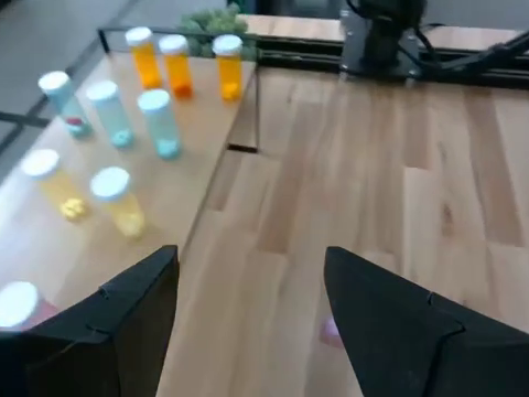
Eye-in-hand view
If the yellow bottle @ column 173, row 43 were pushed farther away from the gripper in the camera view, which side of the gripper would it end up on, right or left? left
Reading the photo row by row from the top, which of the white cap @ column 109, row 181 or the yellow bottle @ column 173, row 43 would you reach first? the yellow bottle
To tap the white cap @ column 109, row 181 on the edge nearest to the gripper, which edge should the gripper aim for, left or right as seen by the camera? right
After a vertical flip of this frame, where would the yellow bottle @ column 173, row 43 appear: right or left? left
